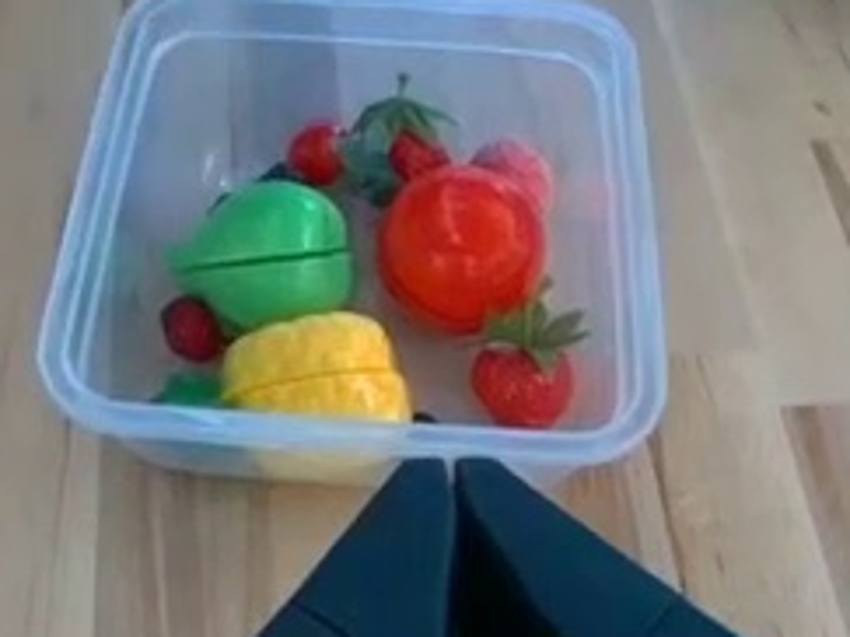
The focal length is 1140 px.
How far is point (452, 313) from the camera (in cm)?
36.9
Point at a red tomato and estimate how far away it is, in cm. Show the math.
Pixel: (459, 232)
Endpoints: (379, 248), (543, 248)
Apparent size = 543 − 379 = 164 px
Real size ≈ 5.3 cm
Distance = focal length × real size ÷ apparent size = 1140 × 5.3 ÷ 164 = 36.8 cm
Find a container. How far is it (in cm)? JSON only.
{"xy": [250, 57], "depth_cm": 39.9}
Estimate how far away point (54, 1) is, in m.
0.474
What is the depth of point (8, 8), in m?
0.472
